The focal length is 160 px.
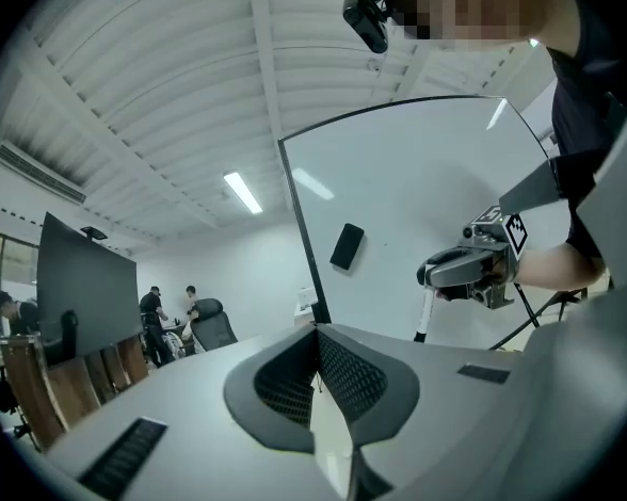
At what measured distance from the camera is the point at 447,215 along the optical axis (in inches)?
14.35

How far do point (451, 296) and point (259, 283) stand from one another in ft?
11.20

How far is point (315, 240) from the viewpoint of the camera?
446 mm

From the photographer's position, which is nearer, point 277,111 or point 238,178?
point 277,111

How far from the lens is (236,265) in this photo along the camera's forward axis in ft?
10.92

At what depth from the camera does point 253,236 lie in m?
3.45

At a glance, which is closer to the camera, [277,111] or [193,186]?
[277,111]

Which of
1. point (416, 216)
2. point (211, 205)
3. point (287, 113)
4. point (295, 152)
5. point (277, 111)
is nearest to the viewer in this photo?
point (416, 216)

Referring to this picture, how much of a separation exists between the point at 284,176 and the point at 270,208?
140.7 cm

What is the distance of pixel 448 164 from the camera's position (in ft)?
1.21

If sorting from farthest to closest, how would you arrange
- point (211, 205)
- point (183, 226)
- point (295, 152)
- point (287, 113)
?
point (183, 226) > point (211, 205) > point (287, 113) > point (295, 152)

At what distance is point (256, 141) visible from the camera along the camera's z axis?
1.72 metres

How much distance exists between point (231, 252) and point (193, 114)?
9.047 ft

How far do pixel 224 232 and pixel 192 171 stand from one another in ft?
5.96

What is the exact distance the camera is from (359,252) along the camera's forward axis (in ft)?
1.36

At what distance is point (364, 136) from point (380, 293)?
1.588ft

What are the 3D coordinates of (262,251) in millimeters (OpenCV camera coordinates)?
(-1092, 16, 3395)

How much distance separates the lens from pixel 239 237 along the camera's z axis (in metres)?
3.44

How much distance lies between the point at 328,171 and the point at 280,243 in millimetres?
3069

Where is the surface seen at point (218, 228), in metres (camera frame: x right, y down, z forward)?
(-2.242, -0.495, 3.456)

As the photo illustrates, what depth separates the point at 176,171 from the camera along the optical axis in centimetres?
167.4

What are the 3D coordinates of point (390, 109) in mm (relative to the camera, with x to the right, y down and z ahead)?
(278, -507, 425)

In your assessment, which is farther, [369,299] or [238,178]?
[238,178]
